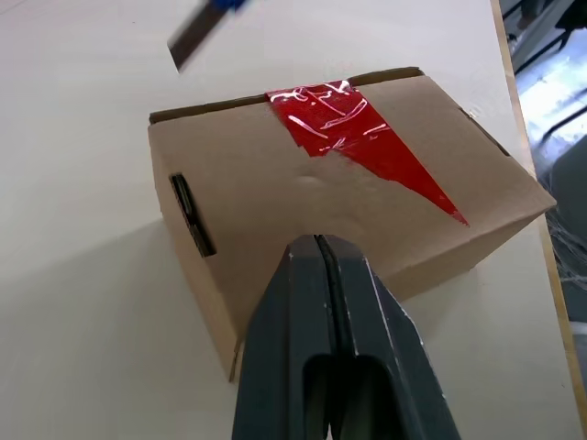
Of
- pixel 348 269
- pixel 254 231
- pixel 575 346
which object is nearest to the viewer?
pixel 348 269

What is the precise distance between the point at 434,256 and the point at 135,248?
11.8cm

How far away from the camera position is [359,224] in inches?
4.33

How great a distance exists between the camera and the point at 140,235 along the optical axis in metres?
0.16

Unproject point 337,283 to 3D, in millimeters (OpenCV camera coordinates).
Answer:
(9, 12, 69)

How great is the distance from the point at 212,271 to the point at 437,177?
0.08m

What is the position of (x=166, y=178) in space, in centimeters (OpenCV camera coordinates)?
(-4.1, -1.4, 11.8)

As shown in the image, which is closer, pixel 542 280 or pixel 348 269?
pixel 348 269

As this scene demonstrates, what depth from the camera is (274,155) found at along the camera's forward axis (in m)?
0.12

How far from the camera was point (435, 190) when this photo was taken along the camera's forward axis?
0.12 m

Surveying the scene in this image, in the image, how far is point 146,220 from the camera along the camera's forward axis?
0.16m

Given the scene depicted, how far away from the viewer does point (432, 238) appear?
0.367ft

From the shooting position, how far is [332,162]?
12.4 centimetres

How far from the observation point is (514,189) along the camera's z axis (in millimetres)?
129

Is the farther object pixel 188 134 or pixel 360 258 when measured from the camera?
pixel 188 134

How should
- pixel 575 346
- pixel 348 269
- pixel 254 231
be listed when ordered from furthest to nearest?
1. pixel 575 346
2. pixel 254 231
3. pixel 348 269

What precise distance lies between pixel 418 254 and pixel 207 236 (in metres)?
0.06

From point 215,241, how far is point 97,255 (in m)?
0.08

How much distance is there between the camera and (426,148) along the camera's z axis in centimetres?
13.6

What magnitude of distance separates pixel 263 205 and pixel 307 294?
0.05 meters

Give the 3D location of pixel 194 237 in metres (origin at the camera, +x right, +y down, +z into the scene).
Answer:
(-0.028, 0.005, 0.103)
